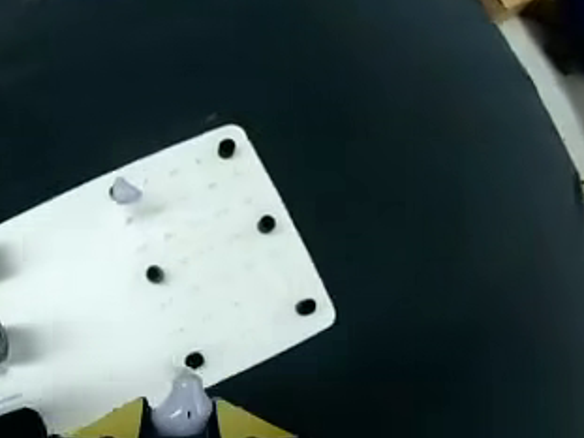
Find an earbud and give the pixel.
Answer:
[177,397]

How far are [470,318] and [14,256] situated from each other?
1.165 feet

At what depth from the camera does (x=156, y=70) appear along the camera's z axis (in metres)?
0.292

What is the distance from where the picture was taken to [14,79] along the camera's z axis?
0.852 ft

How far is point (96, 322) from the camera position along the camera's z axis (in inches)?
8.77

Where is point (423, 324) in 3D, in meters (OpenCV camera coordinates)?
(0.106, 0.078, 0.291)

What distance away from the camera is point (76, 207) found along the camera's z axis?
23.9cm

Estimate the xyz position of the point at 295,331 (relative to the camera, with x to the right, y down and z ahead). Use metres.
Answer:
(0.004, 0.074, 0.255)

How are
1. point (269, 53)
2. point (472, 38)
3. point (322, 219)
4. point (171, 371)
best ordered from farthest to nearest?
point (472, 38), point (269, 53), point (322, 219), point (171, 371)

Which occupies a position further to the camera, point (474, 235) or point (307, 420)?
point (474, 235)

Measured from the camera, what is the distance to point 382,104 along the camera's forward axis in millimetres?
335

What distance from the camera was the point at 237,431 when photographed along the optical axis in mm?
89

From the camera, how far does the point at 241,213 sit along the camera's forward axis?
0.267m

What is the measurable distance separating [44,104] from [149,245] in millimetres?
151

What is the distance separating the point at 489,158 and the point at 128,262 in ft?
1.103

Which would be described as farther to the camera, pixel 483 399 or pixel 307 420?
pixel 483 399

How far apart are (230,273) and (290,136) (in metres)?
0.117

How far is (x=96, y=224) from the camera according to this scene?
23.9 centimetres
